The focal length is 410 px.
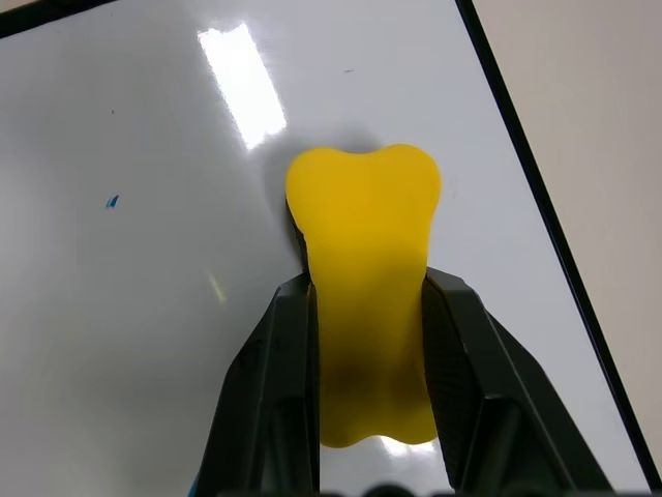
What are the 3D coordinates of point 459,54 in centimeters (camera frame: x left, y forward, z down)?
(-3.7, 11.1, -5.3)

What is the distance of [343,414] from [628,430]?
0.360 feet

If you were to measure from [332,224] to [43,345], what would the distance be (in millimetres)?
74

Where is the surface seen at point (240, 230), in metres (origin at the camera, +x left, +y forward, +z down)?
(0.022, 0.103, -0.004)

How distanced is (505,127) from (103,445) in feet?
0.44

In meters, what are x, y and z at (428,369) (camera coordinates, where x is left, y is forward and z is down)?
(-0.022, 0.086, 0.026)

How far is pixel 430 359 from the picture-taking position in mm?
85

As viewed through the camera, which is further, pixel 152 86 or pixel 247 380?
pixel 152 86

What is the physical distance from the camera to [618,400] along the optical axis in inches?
5.27

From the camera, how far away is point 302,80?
10.4cm

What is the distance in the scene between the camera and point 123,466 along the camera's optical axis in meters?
0.10

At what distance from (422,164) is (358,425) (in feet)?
0.20

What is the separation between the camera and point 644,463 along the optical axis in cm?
13.9

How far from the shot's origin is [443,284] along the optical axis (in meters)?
0.09

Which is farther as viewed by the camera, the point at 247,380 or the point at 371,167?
the point at 371,167

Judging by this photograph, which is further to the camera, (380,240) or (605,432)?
(605,432)

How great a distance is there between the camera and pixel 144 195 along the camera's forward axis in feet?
0.32

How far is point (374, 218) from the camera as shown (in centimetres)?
8.9

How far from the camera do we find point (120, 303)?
9.9 centimetres

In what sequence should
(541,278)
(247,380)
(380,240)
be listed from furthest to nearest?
1. (541,278)
2. (380,240)
3. (247,380)

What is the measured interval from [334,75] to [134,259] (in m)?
0.07

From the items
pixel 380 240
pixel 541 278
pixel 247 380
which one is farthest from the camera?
pixel 541 278
